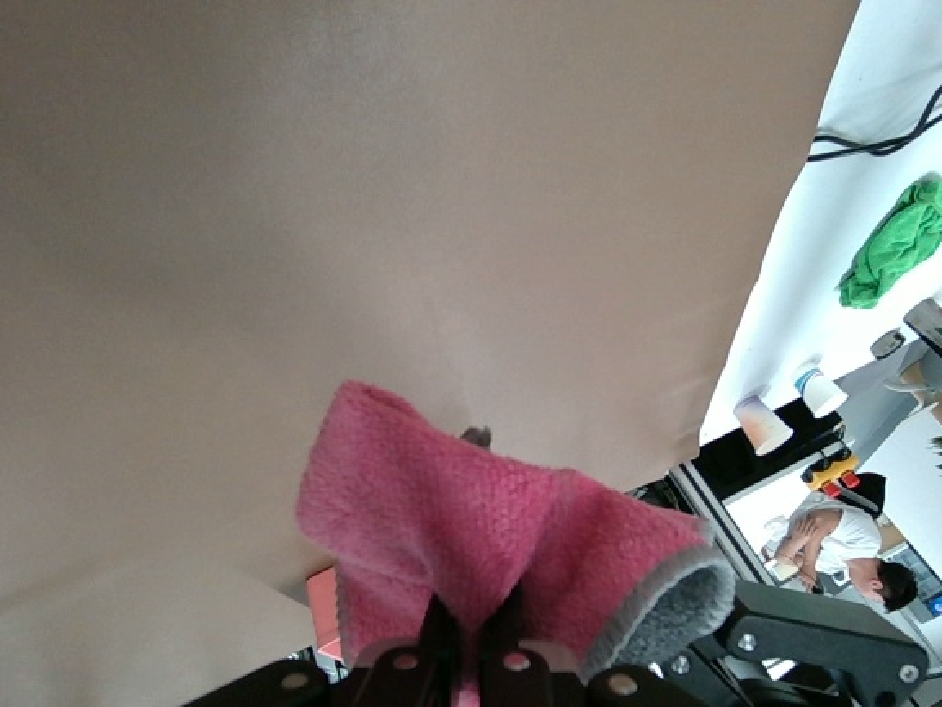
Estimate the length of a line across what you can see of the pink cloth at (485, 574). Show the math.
Real size ≈ 10.5 cm
Edges: (298, 498), (674, 652)
Size in pixels = √((674 - 298)² + (652 - 498)²) = 406 px
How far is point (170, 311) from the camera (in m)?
0.432
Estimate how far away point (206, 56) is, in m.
0.320
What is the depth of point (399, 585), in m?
0.150
